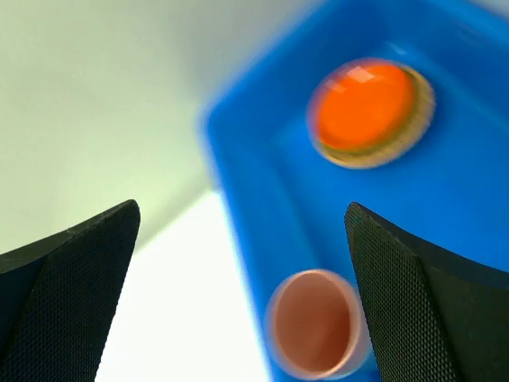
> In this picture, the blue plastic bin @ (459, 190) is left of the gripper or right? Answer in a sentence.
To reach the blue plastic bin @ (459, 190), the hand has to go right.
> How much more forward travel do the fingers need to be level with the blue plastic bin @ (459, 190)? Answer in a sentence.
Measured along the approach axis, the fingertips are short of the blue plastic bin @ (459, 190) by 6.7 inches.
